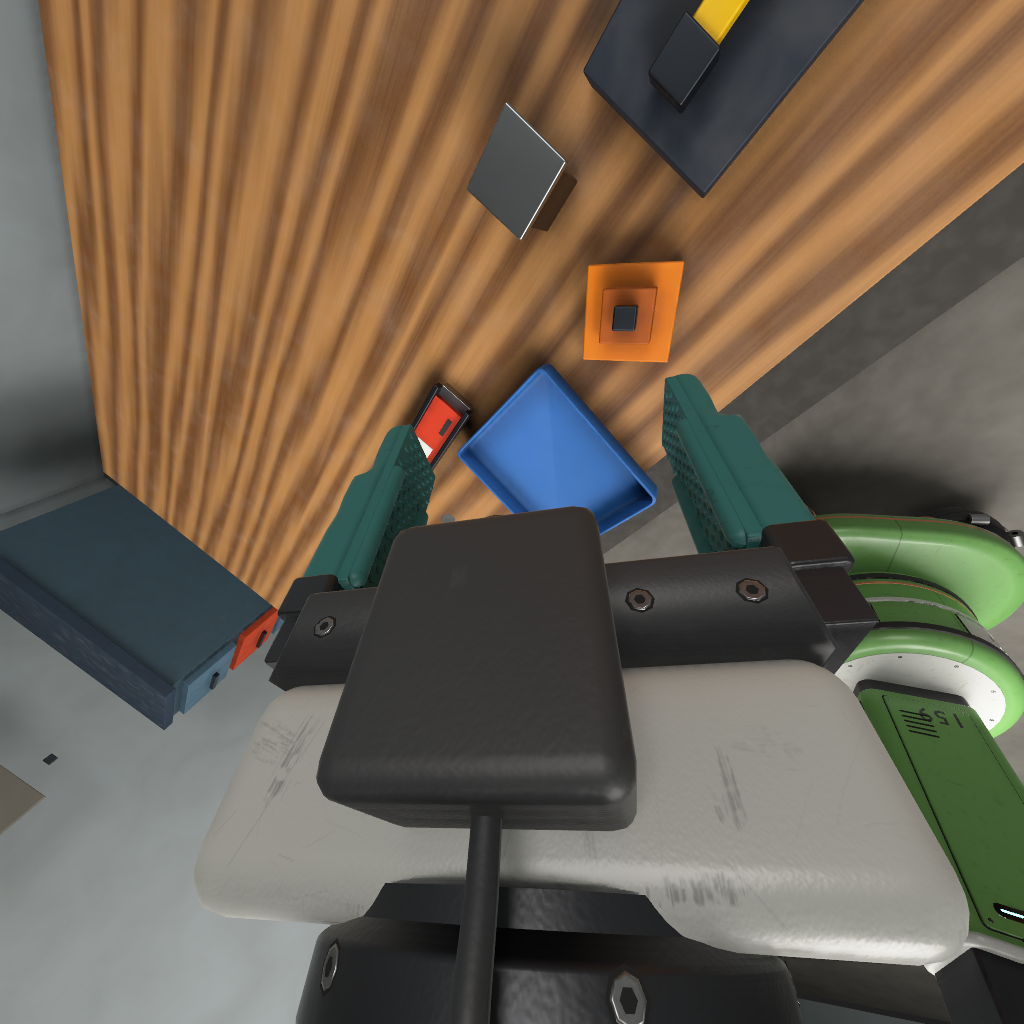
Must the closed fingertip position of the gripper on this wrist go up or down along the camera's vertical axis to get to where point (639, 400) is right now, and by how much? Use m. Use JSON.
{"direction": "up", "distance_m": 0.102}

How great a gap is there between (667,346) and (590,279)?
0.104 meters

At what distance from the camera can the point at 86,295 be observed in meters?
0.719

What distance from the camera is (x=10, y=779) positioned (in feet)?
5.076

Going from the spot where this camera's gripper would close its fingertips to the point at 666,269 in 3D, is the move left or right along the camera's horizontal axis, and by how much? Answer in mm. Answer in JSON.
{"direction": "right", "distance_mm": 136}

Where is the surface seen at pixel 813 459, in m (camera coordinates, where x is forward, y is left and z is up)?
(1.141, -0.881, 0.153)

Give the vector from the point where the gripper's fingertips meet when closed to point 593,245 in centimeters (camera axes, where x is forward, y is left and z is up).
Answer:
(25.0, -7.5, 24.5)

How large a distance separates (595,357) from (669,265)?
10.5 centimetres

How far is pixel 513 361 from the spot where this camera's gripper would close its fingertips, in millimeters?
378

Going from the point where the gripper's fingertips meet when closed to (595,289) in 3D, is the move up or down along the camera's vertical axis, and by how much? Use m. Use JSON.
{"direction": "up", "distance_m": 0.195}

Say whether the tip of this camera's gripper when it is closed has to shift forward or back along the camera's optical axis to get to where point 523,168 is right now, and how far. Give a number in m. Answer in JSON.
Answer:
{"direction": "forward", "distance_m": 0.167}

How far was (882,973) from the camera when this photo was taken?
244.8cm

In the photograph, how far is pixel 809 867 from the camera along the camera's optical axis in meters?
0.041

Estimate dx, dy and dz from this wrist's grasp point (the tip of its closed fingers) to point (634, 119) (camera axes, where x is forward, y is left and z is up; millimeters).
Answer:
(167, -91, 292)

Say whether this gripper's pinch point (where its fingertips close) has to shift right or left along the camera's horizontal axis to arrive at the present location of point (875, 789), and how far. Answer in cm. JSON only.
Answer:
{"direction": "right", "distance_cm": 3.1}

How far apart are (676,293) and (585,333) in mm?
93

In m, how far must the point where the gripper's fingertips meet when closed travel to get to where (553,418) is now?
0.372

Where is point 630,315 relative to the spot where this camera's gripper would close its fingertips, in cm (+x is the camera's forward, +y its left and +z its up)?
(21.4, -10.2, 15.4)

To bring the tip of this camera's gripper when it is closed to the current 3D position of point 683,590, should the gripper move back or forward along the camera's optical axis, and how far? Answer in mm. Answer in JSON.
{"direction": "back", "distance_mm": 88}

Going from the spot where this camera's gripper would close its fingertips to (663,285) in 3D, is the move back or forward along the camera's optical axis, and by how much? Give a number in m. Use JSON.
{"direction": "forward", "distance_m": 0.221}
